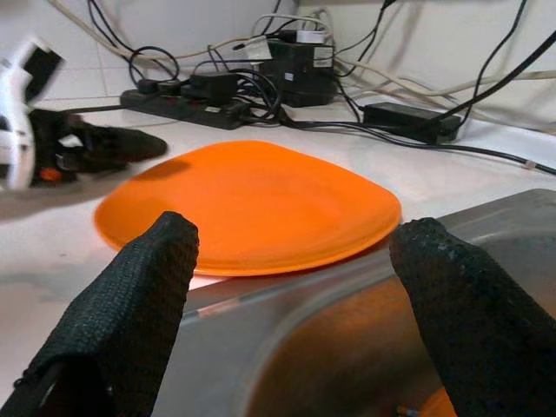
What's the range from the camera to the surface at [346, 175], in mm? A rough figure will do. Number only.
323
What's the range from the camera to the surface at [519, 208], in mm? A rough figure will do. Number only.
307
What's the range from the camera to the surface at [301, 227], in mm? A rough figure will do. Number only.
260
What's the range from the camera to the surface at [413, 23], in mm? A rough figure will do. Number only.
533
What's the range from the camera to the surface at [14, 89], in mm? A rough figure will do. Number only.
229
What's the range from the camera to the surface at [246, 204], in mm? A rough figure will do. Number only.
288
What's the camera's distance to the surface at [308, 102], in mm? A rough figure will do. Number only.
650
how far is it the surface at [346, 175] to the surface at [246, 204]
Give it in mm. A rough figure will do. Number only.
100
